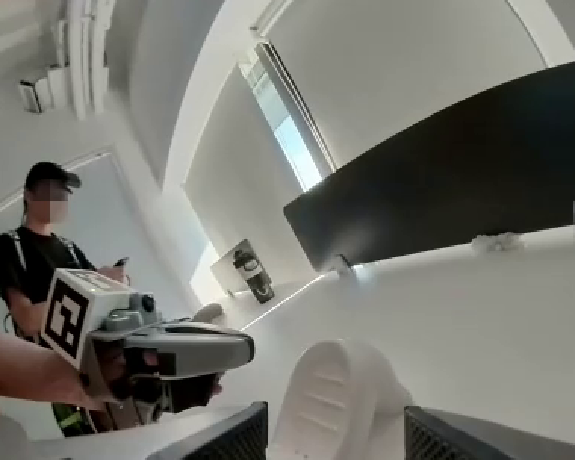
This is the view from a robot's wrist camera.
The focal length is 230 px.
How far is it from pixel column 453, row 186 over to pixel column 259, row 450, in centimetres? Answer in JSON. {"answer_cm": 44.1}
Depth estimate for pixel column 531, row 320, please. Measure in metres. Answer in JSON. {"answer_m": 0.142}
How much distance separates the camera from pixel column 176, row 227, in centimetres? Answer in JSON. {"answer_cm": 180.4}
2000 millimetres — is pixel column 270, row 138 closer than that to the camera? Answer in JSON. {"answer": true}
